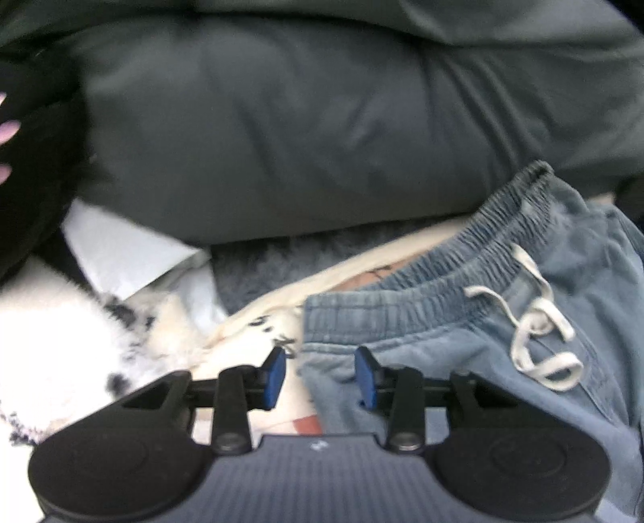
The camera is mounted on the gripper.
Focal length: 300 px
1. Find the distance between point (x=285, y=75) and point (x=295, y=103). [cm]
Taking depth into account, point (x=285, y=75) and point (x=295, y=103) are 2.2 centimeters apart.
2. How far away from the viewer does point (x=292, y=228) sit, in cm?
Along the camera's viewing axis, point (x=292, y=228) is 26.2 centimeters out.
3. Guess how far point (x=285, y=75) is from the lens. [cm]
Relative to the camera, point (x=285, y=75) sits at a depth of 16.4 centimeters.
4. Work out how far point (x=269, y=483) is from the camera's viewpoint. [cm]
Seen from the camera, point (x=269, y=483) lies at a depth of 4.6 centimeters.
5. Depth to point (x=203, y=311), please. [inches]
The depth of point (x=203, y=311) is 9.6 inches.
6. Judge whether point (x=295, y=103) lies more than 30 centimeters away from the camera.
No.
